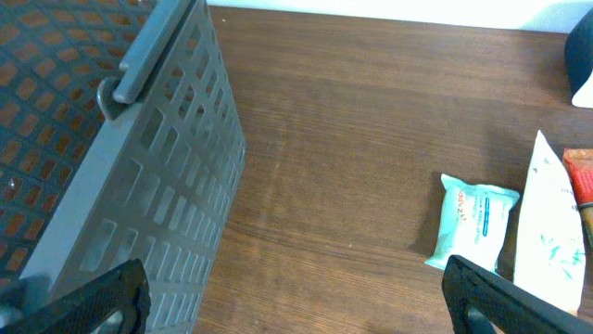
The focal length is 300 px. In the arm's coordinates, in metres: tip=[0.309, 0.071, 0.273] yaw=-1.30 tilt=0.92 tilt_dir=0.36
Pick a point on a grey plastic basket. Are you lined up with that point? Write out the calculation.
Grey plastic basket: at (143, 209)
Where the gripper would land if it went straight down: (324, 303)
Offset right in the image ≈ -0.098 m
Offset up in the image ≈ 0.045 m
Image right, in the arm's axes = (cos(yaw), sin(yaw)) = (cos(-1.30), sin(-1.30)) = (0.267, -0.964)
Image up, in the arm's axes = (-sin(yaw), cos(yaw)) = (0.964, 0.267)
Move = offset right × image right + offset up × image up = -0.098 × (0.267, -0.964) + 0.045 × (0.964, 0.267) = (0.017, 0.106) m
Goal = tip + move = (0.309, 0.071) + (0.017, 0.106) = (0.326, 0.177) m
Distance to move = √(0.017² + 0.106²) = 0.107 m
Lined up (within 0.02 m)? 0.107 ≥ 0.02, so no
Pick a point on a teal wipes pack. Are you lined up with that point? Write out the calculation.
Teal wipes pack: at (478, 204)
Where the gripper would land if it went straight down: (324, 303)
Offset right in the image ≈ 0.180 m
Offset up in the image ≈ 0.102 m
Image right, in the arm's axes = (cos(yaw), sin(yaw)) = (cos(-1.30), sin(-1.30)) = (0.267, -0.964)
Image up, in the arm's axes = (-sin(yaw), cos(yaw)) = (0.964, 0.267)
Move = offset right × image right + offset up × image up = 0.180 × (0.267, -0.964) + 0.102 × (0.964, 0.267) = (0.146, -0.146) m
Goal = tip + move = (0.309, 0.071) + (0.146, -0.146) = (0.455, -0.075) m
Distance to move = √(0.146² + (-0.146)²) = 0.206 m
Lined up (within 0.02 m)? 0.206 ≥ 0.02, so no
